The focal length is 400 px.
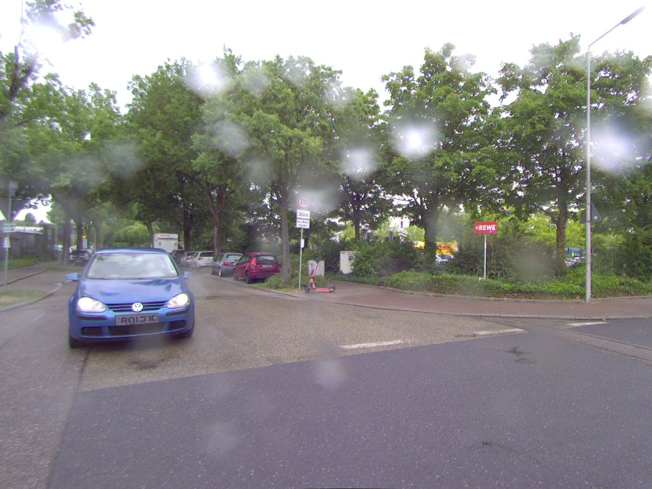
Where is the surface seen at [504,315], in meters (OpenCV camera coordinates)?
(4.26, 1.64, 9.35)

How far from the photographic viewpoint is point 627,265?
1660cm

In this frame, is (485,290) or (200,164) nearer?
(485,290)

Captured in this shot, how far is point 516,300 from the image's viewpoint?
474 inches

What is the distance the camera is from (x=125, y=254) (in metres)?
7.45

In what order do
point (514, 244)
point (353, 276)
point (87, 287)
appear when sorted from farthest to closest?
point (353, 276) → point (514, 244) → point (87, 287)

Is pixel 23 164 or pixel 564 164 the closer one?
pixel 564 164

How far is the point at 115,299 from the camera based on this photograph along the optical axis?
19.3 ft

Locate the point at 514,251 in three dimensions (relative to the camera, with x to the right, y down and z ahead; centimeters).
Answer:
(679, 25, 1406)

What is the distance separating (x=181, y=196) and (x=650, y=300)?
3558cm

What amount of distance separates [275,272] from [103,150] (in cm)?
1340

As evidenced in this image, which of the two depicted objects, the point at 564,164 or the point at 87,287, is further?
the point at 564,164

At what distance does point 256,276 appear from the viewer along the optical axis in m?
20.5

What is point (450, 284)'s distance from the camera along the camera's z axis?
13.7 meters

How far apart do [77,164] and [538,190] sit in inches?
1023

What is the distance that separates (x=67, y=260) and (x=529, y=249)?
3112 centimetres

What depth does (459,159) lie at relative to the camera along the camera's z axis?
50.2ft

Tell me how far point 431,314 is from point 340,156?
7566 millimetres

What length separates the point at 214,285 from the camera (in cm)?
1553

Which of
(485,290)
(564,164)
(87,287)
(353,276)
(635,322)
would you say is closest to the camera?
(87,287)

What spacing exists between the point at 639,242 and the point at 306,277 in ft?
45.0

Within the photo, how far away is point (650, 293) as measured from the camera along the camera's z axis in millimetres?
14661

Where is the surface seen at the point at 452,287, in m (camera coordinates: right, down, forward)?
(4.40, 1.41, 13.61)
